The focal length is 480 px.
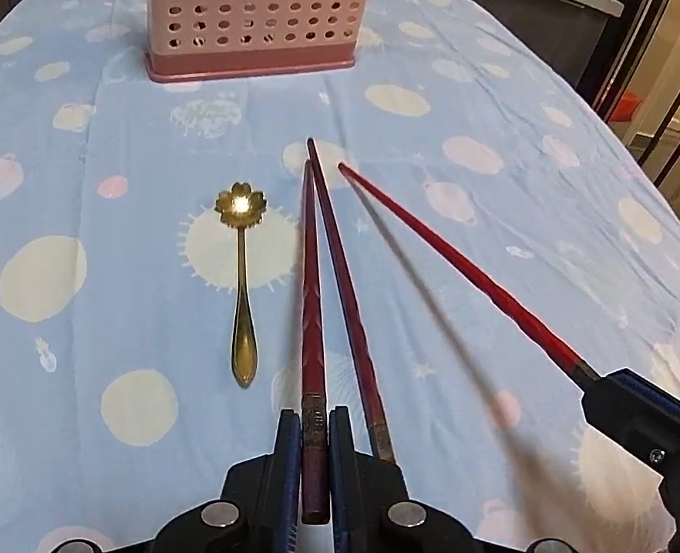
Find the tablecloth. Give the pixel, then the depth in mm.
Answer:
(543, 230), 311 mm

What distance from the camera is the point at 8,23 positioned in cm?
39.5

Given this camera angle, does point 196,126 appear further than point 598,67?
No

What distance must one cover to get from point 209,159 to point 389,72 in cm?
21.5

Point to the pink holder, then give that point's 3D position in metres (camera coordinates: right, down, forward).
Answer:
(250, 5), at (-0.067, -0.212, 0.322)

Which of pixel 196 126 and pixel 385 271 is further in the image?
pixel 196 126

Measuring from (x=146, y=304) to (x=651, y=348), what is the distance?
30.7cm

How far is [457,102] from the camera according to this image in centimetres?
40.2

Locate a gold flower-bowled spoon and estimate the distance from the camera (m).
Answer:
(241, 291), 0.230 m

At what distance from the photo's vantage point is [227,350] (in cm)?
20.8

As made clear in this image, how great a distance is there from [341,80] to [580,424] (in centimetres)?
32.1

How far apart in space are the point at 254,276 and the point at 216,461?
0.10 meters

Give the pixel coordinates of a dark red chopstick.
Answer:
(310, 291)

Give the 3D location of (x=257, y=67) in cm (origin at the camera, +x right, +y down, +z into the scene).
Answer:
(-6.6, -17.5, 36.5)

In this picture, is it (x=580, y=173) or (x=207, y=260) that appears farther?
(x=580, y=173)

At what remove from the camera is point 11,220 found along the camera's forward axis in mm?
227

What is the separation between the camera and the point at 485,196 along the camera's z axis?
31.9 cm

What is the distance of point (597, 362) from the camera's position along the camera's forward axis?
0.810 ft

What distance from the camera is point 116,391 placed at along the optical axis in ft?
0.60

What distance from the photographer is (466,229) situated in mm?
293

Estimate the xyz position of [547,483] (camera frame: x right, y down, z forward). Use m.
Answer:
(0.100, 0.097, 0.195)
